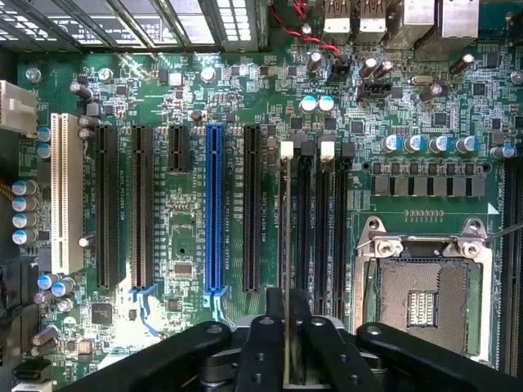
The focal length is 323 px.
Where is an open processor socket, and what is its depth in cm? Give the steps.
Location: (425, 302)
Edge pixels: (354, 285), (491, 291)
Span in pixels = sqrt((491 - 354)^2 + (291 - 285)^2) = 137 px
Real span ≈ 7.6 cm
Distance from the camera = focal length * real span / span in pixels = 323 * 7.6 / 137 = 17.9 cm
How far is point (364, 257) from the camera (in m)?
0.18
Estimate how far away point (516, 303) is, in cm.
17.6
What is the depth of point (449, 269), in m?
0.18
